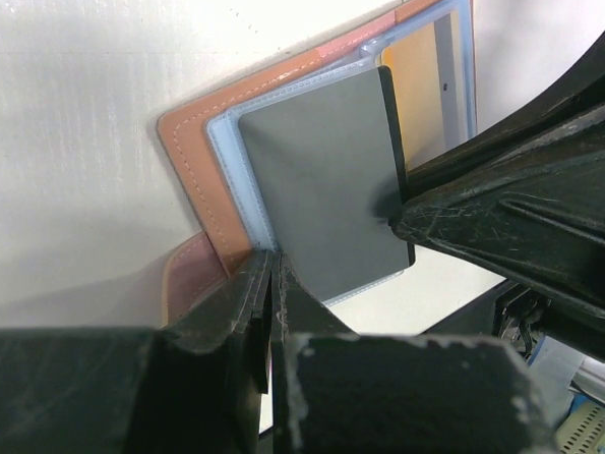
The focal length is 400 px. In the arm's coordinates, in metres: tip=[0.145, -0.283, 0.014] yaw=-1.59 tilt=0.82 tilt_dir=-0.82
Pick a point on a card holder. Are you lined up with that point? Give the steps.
Card holder: at (186, 159)
Going straight down, the gripper lands at: (255, 249)
Gap right in the image ≈ -0.026 m
Gap up in the image ≈ 0.040 m
Image right, in the arm's axes = (cos(yaw), sin(yaw)) = (cos(-1.59), sin(-1.59)) = (-0.019, -1.000)
Image up, in the arm's axes = (-sin(yaw), cos(yaw)) = (1.000, -0.019)
Move = gap right * image right + gap up * image up = -0.026 * (-0.019, -1.000) + 0.040 * (1.000, -0.019) = (0.040, 0.025) m
Goal = tip + move = (0.145, -0.283) + (0.040, 0.025) = (0.185, -0.258) m
Distance to move = sqrt(0.040^2 + 0.025^2) = 0.047 m
Lined up (within 0.02 m)? 0.047 >= 0.02, so no
